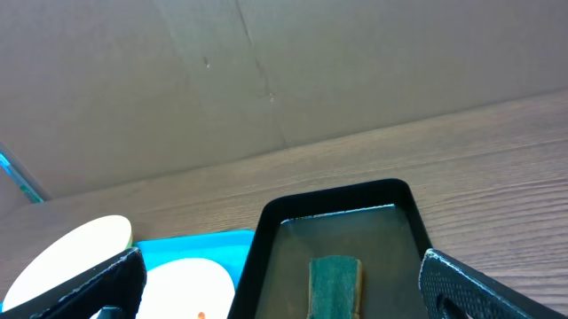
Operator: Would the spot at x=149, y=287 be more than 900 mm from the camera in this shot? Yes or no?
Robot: no
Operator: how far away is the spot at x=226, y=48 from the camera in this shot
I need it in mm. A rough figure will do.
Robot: 566
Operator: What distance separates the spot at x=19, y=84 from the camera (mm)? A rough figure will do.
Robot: 681
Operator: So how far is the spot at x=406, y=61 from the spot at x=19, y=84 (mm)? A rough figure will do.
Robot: 868
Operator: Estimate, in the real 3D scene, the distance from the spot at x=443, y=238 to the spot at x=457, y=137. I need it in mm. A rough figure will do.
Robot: 238
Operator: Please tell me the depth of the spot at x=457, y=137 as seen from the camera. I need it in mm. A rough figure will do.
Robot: 475
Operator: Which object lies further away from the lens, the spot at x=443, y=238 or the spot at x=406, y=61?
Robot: spot at x=406, y=61
